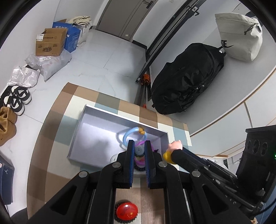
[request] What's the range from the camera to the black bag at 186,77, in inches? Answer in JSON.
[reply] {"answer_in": 16.5}
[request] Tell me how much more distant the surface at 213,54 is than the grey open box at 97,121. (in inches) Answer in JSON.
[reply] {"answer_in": 5.4}
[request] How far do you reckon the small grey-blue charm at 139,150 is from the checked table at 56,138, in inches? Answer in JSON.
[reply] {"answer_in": 6.6}
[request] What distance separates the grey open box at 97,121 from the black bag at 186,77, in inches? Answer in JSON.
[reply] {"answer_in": 15.7}
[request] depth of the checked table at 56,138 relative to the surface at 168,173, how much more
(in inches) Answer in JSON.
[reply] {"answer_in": 3.8}
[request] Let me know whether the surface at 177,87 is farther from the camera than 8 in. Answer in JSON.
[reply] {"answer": true}
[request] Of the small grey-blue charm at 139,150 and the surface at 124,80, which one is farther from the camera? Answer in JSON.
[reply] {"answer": "surface at 124,80"}
